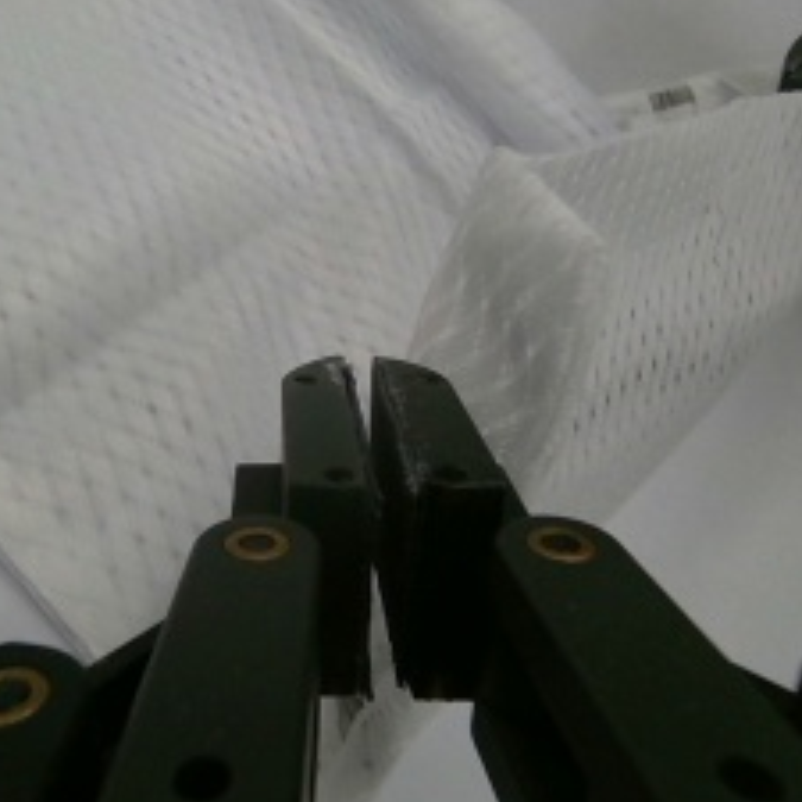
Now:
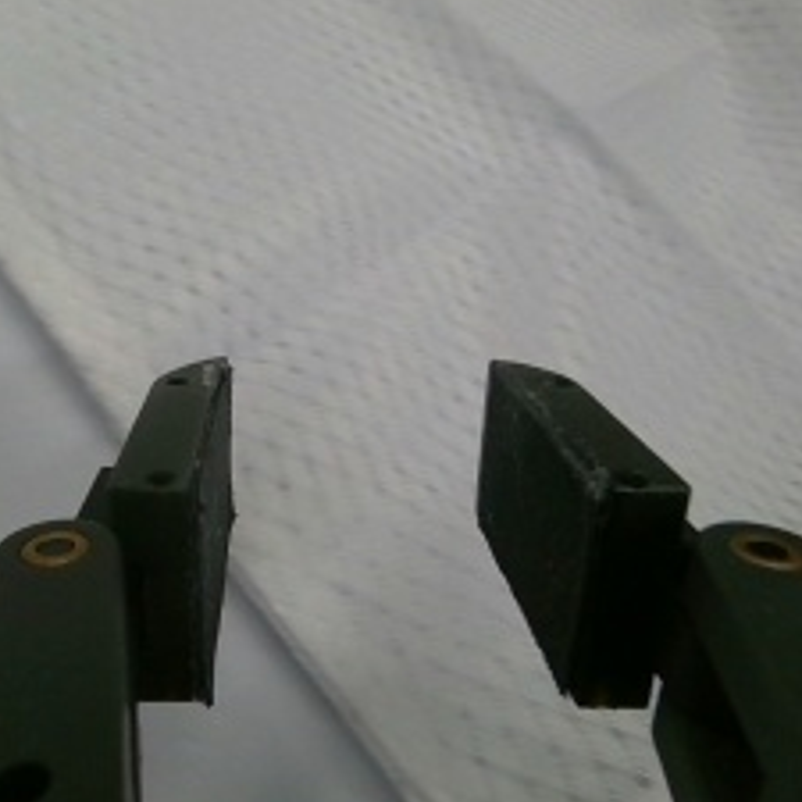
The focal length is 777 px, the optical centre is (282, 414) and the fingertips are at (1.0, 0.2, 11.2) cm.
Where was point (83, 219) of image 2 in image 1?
out of view
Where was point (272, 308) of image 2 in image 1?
[89, 328]
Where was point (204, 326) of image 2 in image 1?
[16, 353]
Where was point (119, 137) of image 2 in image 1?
out of view
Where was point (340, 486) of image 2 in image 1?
[153, 523]
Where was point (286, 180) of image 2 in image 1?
[102, 187]
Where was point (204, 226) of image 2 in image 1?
[13, 241]
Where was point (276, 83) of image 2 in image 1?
[90, 80]
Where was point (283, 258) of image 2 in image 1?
[99, 273]
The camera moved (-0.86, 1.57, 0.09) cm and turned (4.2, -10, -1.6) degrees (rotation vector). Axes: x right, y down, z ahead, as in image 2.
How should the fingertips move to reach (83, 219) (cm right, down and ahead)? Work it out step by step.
Same point in image 1: out of view, so can't triangulate
Depth ≈ 15.6 cm
Right of the camera = (x − centre x) × depth / focal length = (83 − 282) × 15.6 / 777 = -4.0 cm
Down from the camera = (y − centre y) × depth / focal length = (219 − 414) × 15.6 / 777 = -3.9 cm
From the fingertips = (right, down, depth) − fingertips = (-4.0, -3.9, 15.6) − (1.0, 0.2, 11.2) = (-5.0, -4.1, 4.4) cm
Between the fingers? no
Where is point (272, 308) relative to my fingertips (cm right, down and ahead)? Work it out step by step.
Same point in image 1: (89, 328)
Lens distortion: small
With the camera's turn undone = (89, 328) rotated by (-4.2, 10, 1.6) degrees = (231, 384)
Disparity in y = 384 − 308 = 76 px
Pixels from centre = 384 − 414 = -30 px
Depth = (focal length × move down − pixels from centre × move ahead) / disparity = (777 × 1.57 − (-30) × 0.09) / 76 = (1219.89 − (-2.7)) / 76 = 1222.59 / 76 = 16.1 cm
Right of the camera = (x − centre x) × depth / focal length = (272 − 282) × 16.1 / 777 = -0.2 cm
Down from the camera = (y − centre y) × depth / focal length = (308 − 414) × 16.1 / 777 = -2.2 cm
From the fingertips = (right, down, depth) − fingertips = (-0.2, -2.2, 16.1) − (1.0, 0.2, 11.2) = (-1.2, -2.4, 4.9) cm
Between the fingers? no
